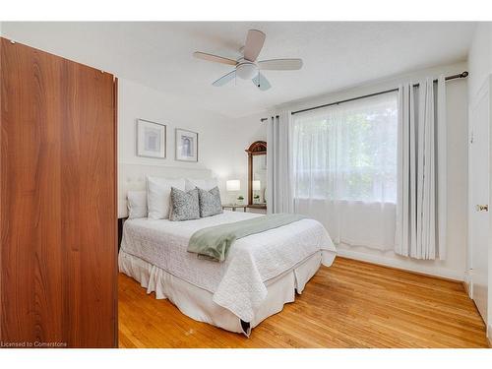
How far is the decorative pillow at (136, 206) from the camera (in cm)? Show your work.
Edge pixels: (136, 190), (136, 218)
Physical span ≈ 36.7 cm
Span in the image = 218 − 190 = 28 px
Focal length ≈ 220 px
Distance from the camera = focal length × physical span ÷ span in the image = 220 × 36.7 ÷ 28 = 288.4 cm
